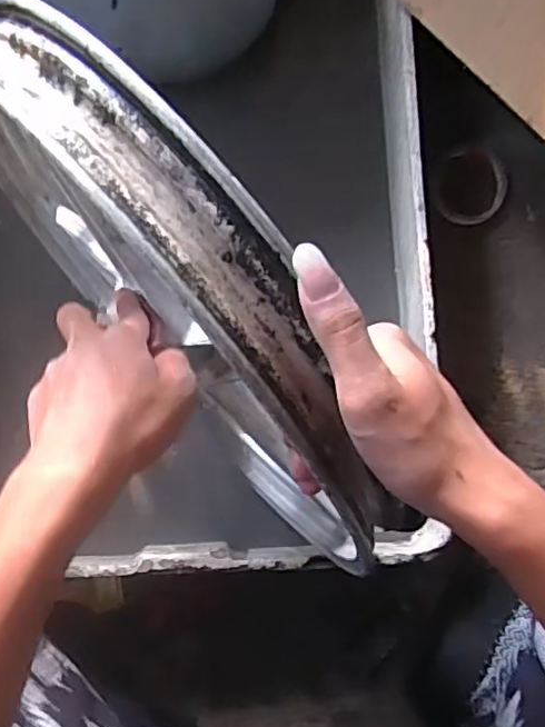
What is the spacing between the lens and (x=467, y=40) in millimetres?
659

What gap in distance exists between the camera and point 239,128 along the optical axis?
2.972ft

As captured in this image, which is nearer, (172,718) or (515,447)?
(172,718)

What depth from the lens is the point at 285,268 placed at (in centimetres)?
28.7

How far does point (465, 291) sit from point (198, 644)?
0.48m

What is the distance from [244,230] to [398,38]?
19.33 inches

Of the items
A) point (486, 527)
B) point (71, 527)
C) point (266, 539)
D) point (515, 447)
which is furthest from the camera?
point (515, 447)

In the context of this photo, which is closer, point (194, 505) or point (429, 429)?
point (429, 429)

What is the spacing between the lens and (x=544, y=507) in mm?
276

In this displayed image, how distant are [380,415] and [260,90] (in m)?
0.72

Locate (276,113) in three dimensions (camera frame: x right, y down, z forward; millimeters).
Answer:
(3, -322, 895)

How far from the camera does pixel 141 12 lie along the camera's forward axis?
0.60 metres

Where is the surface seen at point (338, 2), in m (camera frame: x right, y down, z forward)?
(0.077, -0.429, 0.841)

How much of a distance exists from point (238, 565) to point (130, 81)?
0.41 m

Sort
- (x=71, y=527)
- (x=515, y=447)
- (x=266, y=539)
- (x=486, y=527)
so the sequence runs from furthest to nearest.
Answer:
1. (x=515, y=447)
2. (x=266, y=539)
3. (x=71, y=527)
4. (x=486, y=527)

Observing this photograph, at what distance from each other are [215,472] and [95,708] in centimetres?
26.3

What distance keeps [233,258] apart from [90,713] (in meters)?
0.33

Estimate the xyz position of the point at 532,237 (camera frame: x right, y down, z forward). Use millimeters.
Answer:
(281, -135, 758)

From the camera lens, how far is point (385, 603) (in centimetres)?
69.7

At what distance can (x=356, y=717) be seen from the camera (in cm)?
66.5

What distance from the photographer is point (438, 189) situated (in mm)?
755

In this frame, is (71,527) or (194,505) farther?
(194,505)

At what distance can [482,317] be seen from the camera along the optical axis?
29.46 inches
